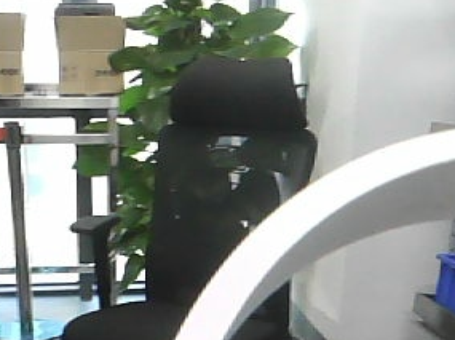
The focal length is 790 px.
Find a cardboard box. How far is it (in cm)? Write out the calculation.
Pixel: (85, 39)
Edge pixels: (90, 16), (90, 93)
Span in the image = 93 - 16 = 77 px
Real span: about 28.5 cm
Distance = focal length * real span / span in the image = 790 * 28.5 / 77 = 292.4 cm
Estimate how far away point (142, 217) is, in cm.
286.6
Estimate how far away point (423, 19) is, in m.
2.510
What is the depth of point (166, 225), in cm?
234.6
